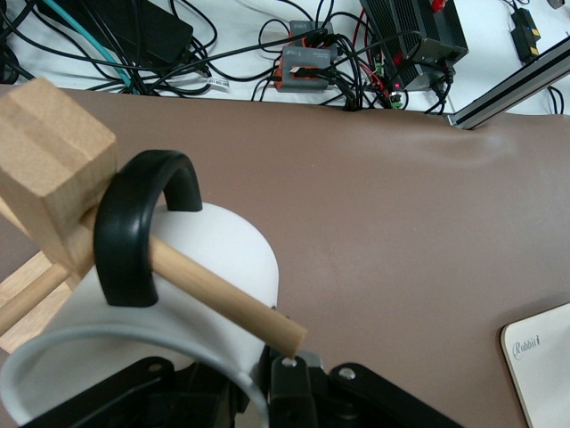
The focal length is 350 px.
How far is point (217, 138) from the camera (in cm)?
49.6
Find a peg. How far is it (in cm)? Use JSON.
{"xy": [223, 299], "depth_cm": 10.0}
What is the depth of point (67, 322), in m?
0.10
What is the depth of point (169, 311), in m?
0.11
